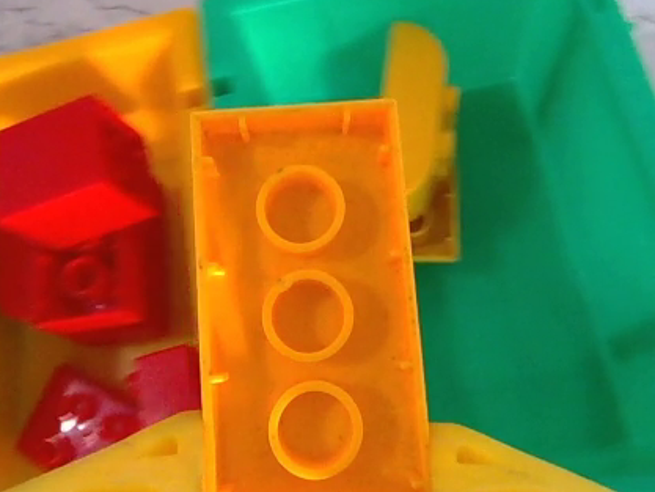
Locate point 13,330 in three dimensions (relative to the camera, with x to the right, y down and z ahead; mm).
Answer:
(-124, 33, 241)

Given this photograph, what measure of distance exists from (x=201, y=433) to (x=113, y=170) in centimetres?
11.8

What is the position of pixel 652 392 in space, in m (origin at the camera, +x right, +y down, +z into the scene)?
(0.096, 0.043, 0.186)

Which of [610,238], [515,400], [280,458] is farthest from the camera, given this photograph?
[515,400]

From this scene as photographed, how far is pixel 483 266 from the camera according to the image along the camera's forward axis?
23.1 centimetres

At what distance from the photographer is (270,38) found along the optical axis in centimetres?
20.0

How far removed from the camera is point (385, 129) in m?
0.09

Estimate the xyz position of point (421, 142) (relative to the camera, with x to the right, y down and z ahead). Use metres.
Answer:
(0.029, -0.032, 0.189)

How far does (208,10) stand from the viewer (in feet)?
0.62

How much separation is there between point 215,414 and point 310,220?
30 millimetres

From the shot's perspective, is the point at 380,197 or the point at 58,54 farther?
the point at 58,54

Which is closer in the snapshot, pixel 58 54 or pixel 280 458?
pixel 280 458

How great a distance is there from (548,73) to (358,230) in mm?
153

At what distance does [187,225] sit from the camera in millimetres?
244

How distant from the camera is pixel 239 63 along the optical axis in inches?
7.25

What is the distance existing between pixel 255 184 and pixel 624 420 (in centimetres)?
17.5

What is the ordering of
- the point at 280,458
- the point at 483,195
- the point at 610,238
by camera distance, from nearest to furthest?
1. the point at 280,458
2. the point at 610,238
3. the point at 483,195

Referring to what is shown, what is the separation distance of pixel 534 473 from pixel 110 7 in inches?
11.64

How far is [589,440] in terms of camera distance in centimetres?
21.0

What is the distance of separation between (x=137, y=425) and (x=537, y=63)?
0.19 meters

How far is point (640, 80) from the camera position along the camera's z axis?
0.538ft

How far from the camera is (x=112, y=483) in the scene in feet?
0.24

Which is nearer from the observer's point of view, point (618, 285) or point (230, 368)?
point (230, 368)
